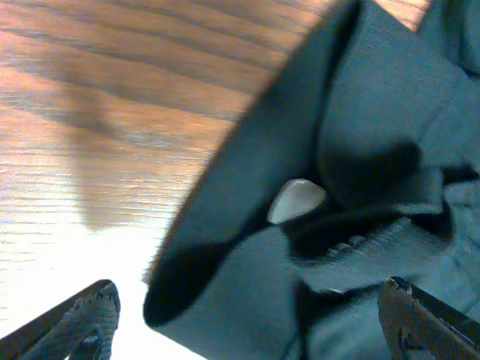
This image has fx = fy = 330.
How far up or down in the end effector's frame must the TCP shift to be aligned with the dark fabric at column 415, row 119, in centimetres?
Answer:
Up by 2.3 centimetres
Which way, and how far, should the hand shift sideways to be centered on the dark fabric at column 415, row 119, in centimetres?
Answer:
Right by 9.3 centimetres
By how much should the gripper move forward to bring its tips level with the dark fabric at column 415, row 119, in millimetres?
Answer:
108 millimetres
